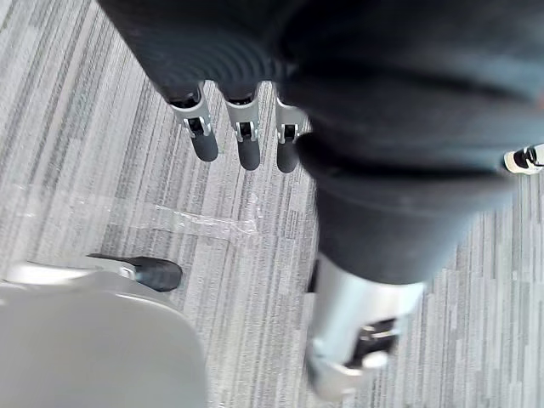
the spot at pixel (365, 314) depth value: 12.9 centimeters.
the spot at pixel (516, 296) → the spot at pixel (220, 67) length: 140.9 centimeters.
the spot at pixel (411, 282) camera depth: 8.9 centimeters.
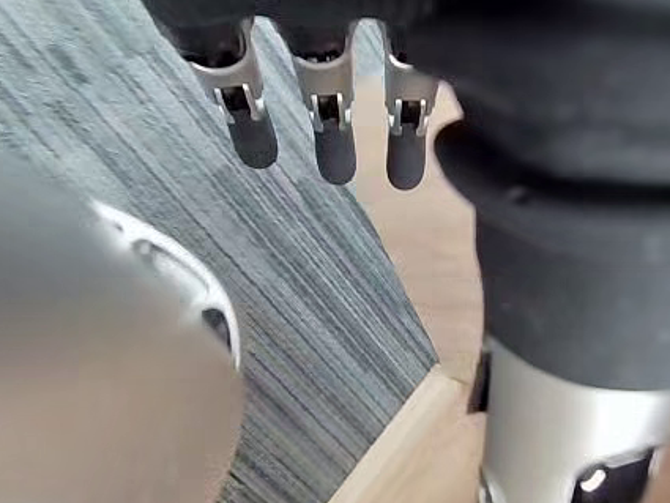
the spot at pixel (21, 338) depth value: 8.6 centimeters.
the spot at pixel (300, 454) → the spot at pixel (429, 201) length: 38.7 centimeters.
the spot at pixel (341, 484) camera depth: 66.9 centimeters.
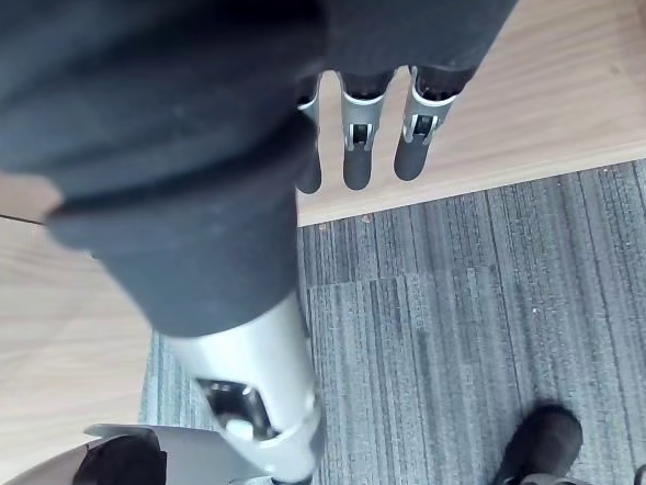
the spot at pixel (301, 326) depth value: 10.9 centimeters.
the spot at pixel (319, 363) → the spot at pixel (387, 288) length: 18.1 centimeters.
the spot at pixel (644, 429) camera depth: 38.6 centimeters.
